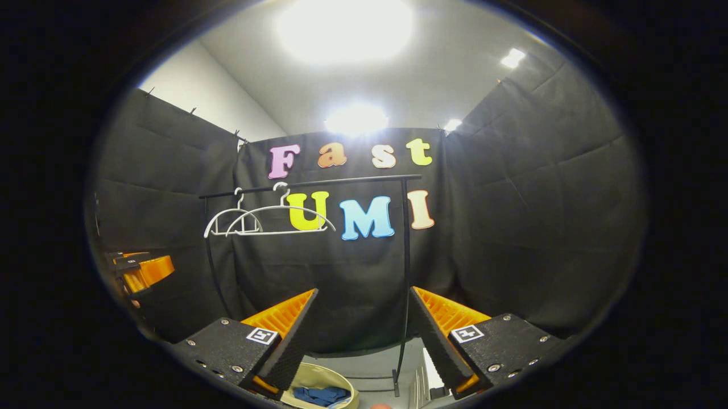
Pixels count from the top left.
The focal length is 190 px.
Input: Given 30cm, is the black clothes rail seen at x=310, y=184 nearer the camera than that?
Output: no
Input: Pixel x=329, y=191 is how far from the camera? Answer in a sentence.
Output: From the viewpoint of this photo, pixel x=329, y=191 is 125.3cm away.
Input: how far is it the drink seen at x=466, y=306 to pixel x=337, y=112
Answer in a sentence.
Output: I can't see the drink here.
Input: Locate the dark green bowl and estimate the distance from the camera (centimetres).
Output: This image doesn't seem to have a dark green bowl in it.
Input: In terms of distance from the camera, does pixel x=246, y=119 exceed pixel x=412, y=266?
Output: yes
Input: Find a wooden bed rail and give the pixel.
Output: I can't see the wooden bed rail here.
